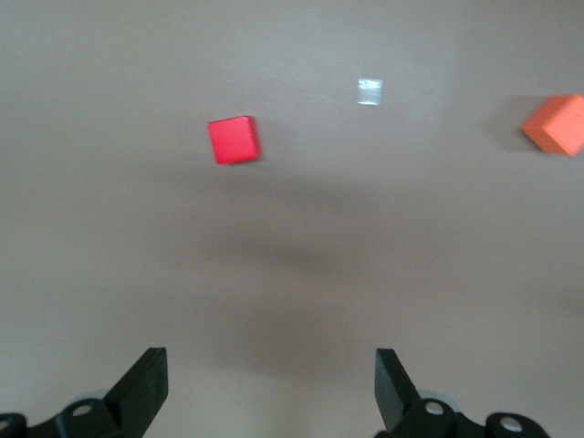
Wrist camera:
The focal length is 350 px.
range to the red block @ (232, 140) (centimeters)	41.1
the red block @ (232, 140) ↔ point (341, 123) distance (centimeters)	14.1
est. distance point (76, 82) to point (370, 349) (centimeters)	55.2
farthest of point (79, 41) and point (370, 349)	point (370, 349)
camera range to point (341, 123) (centimeters)	45.0
camera range to point (391, 147) (centimeters)	45.6
point (63, 212) to point (79, 41) straight line (centimeters)	22.5
camera depth of point (63, 212) (centimeters)	49.3
